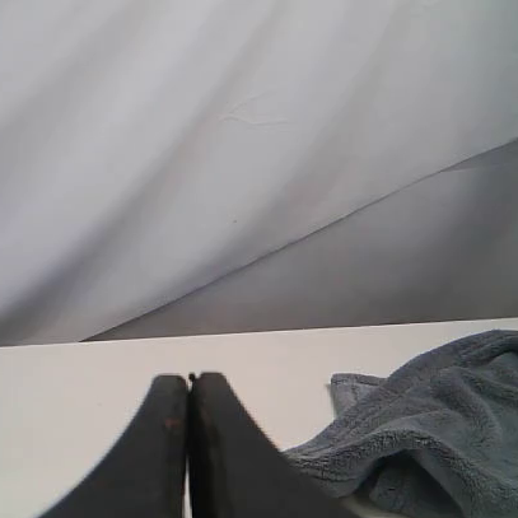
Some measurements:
How far is the blue-grey towel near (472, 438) laterally from where the fingertips are? (in mm) No need to be exact. Just the number. Positive means right.

169

how far do I still have to push forward to be even with the blue-grey towel
(in mm) No need to be exact. Just the number.

216

